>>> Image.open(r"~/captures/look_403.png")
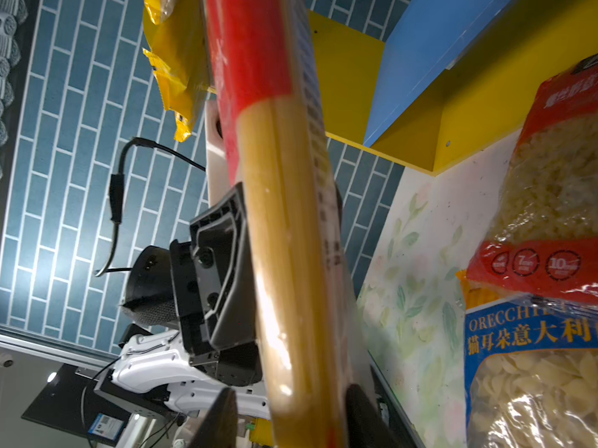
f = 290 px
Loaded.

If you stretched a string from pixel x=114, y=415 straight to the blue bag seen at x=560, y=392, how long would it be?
Around 90.0 centimetres.

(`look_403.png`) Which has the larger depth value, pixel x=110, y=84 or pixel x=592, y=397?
Pixel x=110, y=84.

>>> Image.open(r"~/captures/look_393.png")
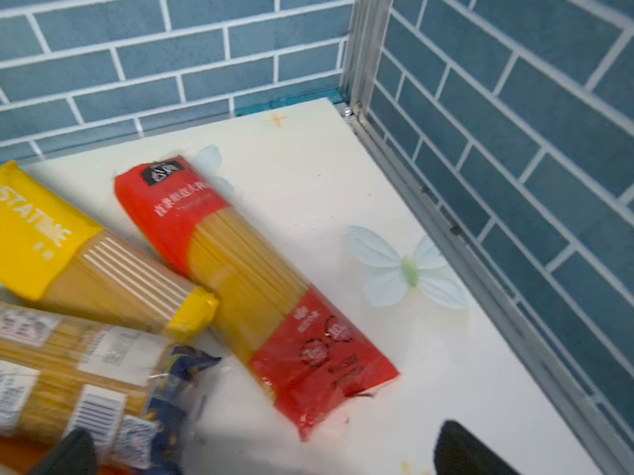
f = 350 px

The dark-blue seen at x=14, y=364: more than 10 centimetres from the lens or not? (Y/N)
Y.

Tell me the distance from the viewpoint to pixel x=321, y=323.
Around 25.1 centimetres.

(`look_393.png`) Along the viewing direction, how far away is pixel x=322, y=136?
Around 42.1 centimetres.

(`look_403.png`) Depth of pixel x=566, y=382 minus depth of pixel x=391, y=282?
Around -35.1 centimetres.

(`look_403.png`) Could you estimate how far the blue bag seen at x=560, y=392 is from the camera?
Around 20.7 centimetres.

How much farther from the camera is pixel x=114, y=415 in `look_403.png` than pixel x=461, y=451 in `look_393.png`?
61.9 centimetres.

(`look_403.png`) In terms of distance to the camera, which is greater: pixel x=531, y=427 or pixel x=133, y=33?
Pixel x=133, y=33.

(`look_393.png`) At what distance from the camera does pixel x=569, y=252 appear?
Around 33.2 centimetres.

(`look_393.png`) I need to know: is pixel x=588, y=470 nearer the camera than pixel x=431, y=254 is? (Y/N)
Y.

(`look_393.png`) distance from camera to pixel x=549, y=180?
Around 33.0 centimetres.

